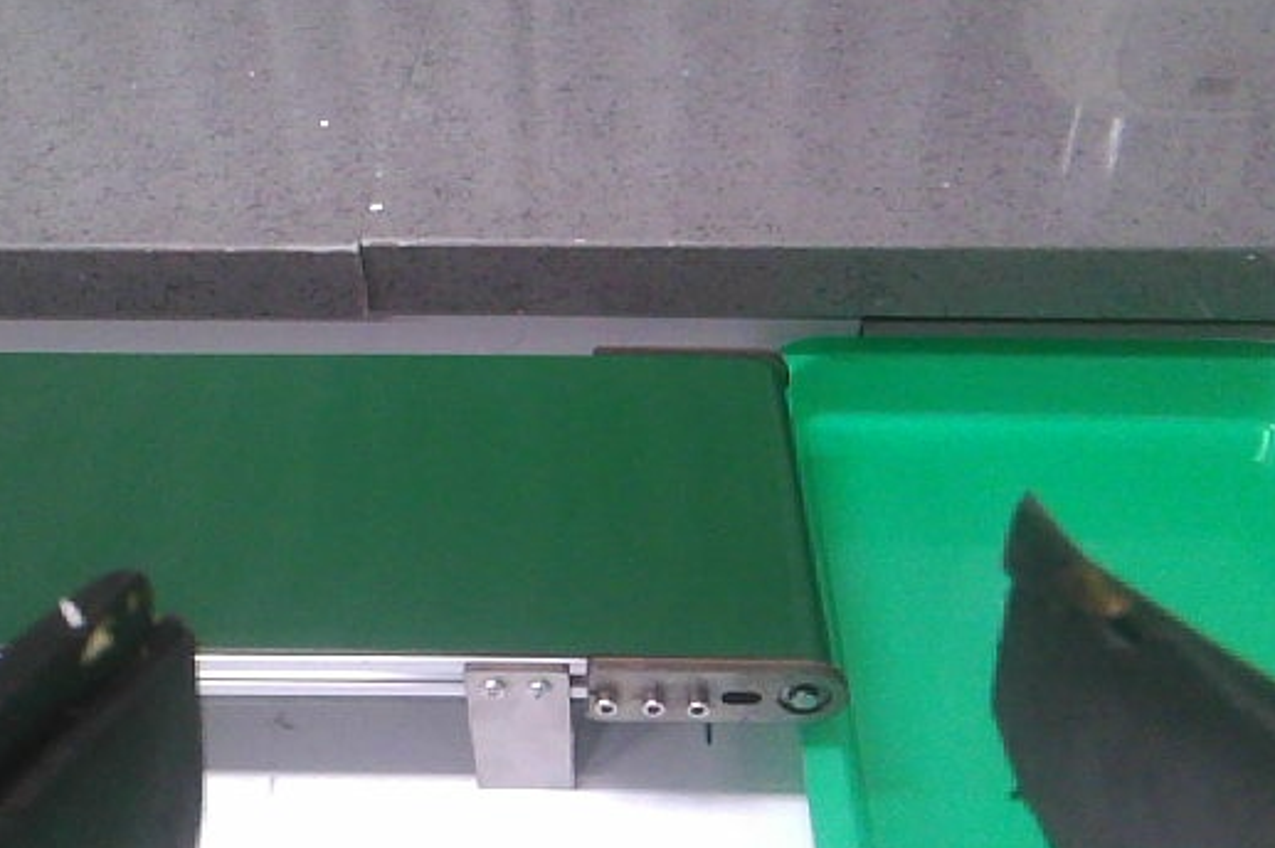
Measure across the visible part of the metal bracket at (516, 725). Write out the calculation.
Actual span ≈ 3.3 cm
Endpoints: (469, 725), (570, 725)
Span in pixels = 570 - 469 = 101 px
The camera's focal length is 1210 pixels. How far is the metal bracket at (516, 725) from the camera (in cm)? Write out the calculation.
Depth = focal length · actual span / span in pixels = 1210 · 3.3 / 101 = 39.5 cm
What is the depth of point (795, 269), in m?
0.524
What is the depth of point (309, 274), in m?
0.530
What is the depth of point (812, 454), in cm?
54.9
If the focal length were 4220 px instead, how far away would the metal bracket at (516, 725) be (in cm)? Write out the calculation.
Depth = focal length · actual span / span in pixels = 4220 · 3.3 / 101 = 137.9 cm
